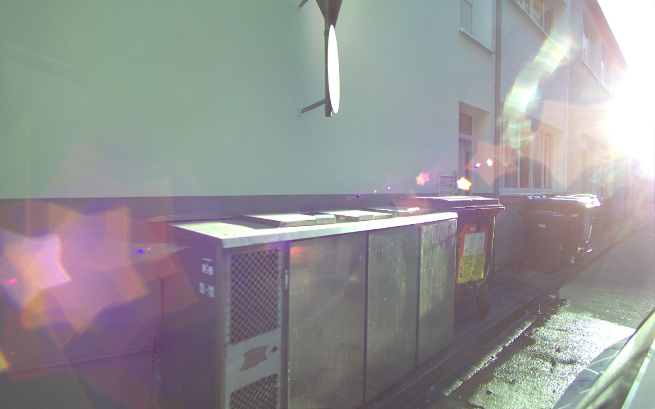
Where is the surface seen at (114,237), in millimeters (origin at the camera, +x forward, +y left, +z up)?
(2050, 1266, -214)

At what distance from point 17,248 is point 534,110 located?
8.52m

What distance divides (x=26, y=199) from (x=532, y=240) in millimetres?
7138

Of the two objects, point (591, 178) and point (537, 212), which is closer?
point (537, 212)

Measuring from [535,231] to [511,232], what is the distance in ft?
1.29

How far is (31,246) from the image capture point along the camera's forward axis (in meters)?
1.79

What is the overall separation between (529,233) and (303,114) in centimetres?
528

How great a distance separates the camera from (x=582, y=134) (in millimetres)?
10150

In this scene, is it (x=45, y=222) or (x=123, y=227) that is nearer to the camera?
(x=45, y=222)

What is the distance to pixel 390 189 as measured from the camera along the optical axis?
13.0ft

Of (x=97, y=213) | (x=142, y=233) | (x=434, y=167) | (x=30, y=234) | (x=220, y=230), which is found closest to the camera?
(x=30, y=234)

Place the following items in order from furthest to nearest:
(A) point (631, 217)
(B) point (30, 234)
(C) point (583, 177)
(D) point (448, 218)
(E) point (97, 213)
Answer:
1. (A) point (631, 217)
2. (C) point (583, 177)
3. (D) point (448, 218)
4. (E) point (97, 213)
5. (B) point (30, 234)

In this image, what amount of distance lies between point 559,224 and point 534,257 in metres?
0.71

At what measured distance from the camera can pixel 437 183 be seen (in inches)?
183

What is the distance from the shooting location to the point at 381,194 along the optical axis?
3803 mm

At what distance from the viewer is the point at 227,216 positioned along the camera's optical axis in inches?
93.9

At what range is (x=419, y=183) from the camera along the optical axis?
4.36m

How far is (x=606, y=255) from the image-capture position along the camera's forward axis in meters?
8.09

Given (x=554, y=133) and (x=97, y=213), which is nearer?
(x=97, y=213)

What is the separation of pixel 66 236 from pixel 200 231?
74 cm

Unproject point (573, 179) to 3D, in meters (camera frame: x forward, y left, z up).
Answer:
(9.60, -7.10, 0.59)

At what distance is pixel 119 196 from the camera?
6.79ft

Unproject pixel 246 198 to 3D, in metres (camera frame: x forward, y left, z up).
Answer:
(2.67, 0.60, 0.02)
